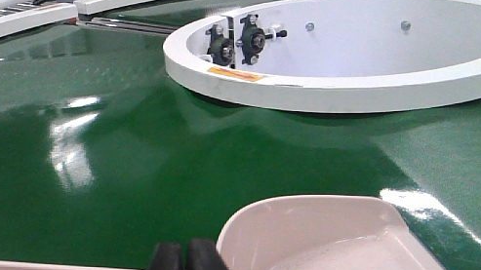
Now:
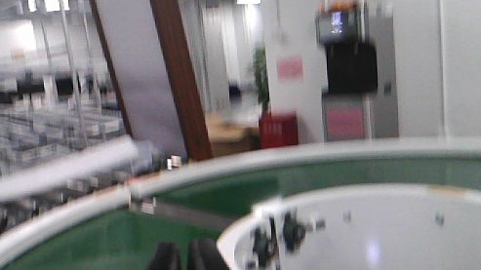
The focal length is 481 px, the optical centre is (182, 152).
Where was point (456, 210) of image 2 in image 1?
[425, 10]
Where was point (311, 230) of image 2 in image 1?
[271, 38]
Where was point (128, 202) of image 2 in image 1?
[75, 16]
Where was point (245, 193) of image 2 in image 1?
[203, 12]
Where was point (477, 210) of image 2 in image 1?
[448, 7]
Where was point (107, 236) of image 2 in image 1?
[49, 42]
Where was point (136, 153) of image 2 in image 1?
out of view
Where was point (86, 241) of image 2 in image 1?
[25, 46]
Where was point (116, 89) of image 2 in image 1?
out of view
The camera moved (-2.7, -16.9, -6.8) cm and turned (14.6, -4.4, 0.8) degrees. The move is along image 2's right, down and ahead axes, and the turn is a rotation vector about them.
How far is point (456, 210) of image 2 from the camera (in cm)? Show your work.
In image 1: (425, 10)
Lens distortion: small
With the camera's turn undone = (425, 10) rotated by (-14.6, 4.4, -0.8) degrees = (461, 130)
Parallax in y = 130 − 210 = -80 px
Pixels from centre = 130 − 152 = -22 px
Depth = (focal length × move down − pixels from centre × move ahead) / parallax = (481 × (-16.9) − (-22) × (-6.8)) / (-80) = (-8128.9 − 149.6) / (-80) = -8278.5 / (-80) = 103.5 cm
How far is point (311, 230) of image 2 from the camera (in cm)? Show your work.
In image 1: (271, 38)
Lens distortion: small
With the camera's turn undone = (271, 38) rotated by (-14.6, 4.4, -0.8) degrees = (306, 160)
Parallax in y = 160 − 230 = -70 px
Pixels from centre = 160 − 152 = 8 px
Depth = (focal length × move down − pixels from centre × move ahead) / parallax = (481 × (-16.9) − 8 × (-6.8)) / (-70) = (-8128.9 − (-54.4)) / (-70) = -8074.5 / (-70) = 115.3 cm
